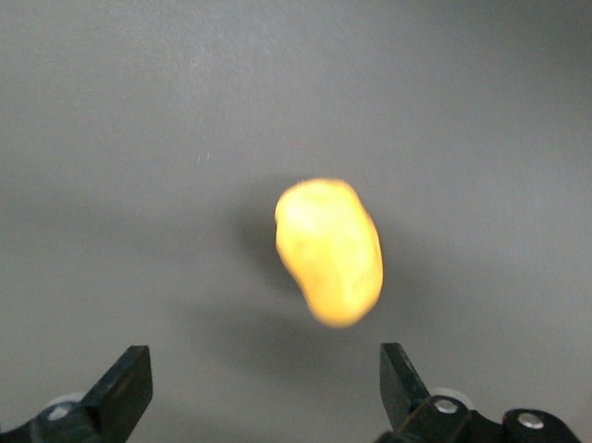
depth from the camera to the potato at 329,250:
22.0 cm
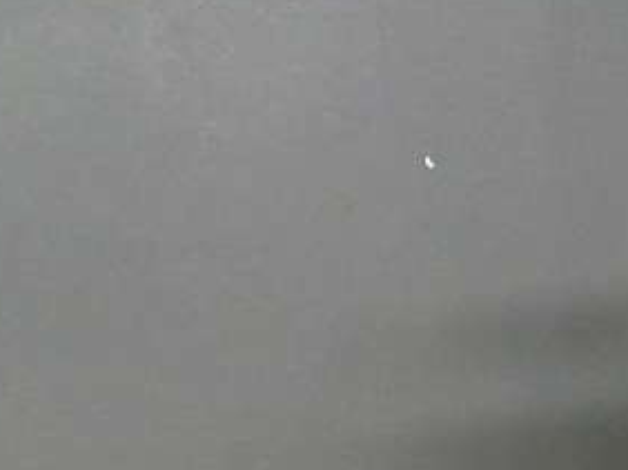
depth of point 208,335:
51.1 cm
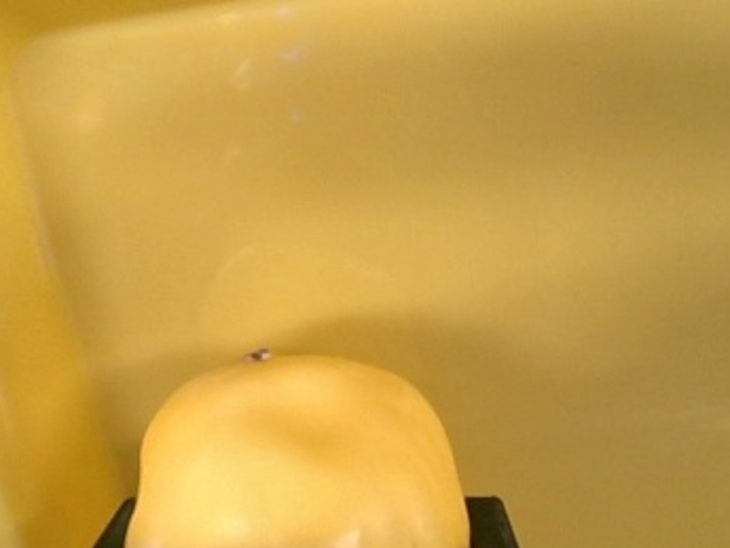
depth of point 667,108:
16.2 cm
